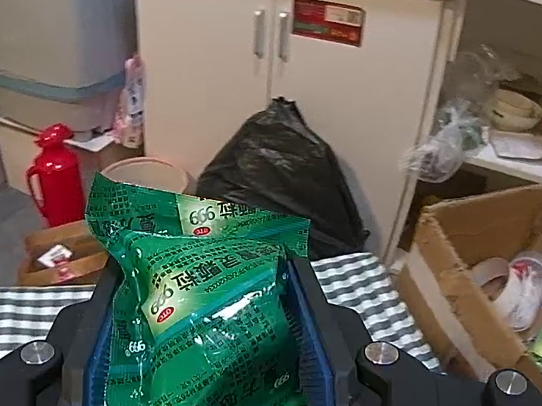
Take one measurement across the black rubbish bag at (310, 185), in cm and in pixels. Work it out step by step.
Physical span: about 31.0 cm
Opposite edges: (229, 140), (358, 212)
Apparent span = sqrt((358 - 229)^2 + (212 - 140)^2) = 148 px
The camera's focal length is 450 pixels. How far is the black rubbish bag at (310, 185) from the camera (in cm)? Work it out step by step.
Distance = focal length * physical span / apparent span = 450 * 31.0 / 148 = 94.3 cm
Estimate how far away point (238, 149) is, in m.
0.952
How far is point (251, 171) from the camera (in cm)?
93.1
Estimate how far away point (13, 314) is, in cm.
41.0
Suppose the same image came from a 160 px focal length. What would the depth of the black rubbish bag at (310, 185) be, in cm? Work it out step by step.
Distance = focal length * physical span / apparent span = 160 * 31.0 / 148 = 33.5 cm
